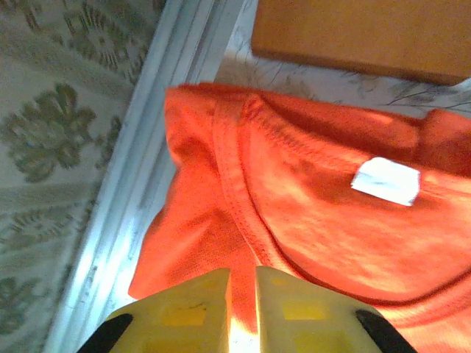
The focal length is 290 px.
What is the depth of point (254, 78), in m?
0.183
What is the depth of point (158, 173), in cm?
23.7
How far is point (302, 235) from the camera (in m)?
0.148
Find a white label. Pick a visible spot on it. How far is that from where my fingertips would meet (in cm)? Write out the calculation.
Where the fingertips would meet: at (243, 281), depth ≈ 9.4 cm
White label: at (393, 182), depth ≈ 12.6 cm
Forward = object depth - fingertip depth = 12.6 - 9.4 = 3.2 cm
Right of the fingertips ≈ 6.7 cm
Down from the fingertips ≈ -3.2 cm
Total distance = √(forward² + right² + down²) = √(3.2² + 6.7² + (-3.2)²) = 8.1 cm
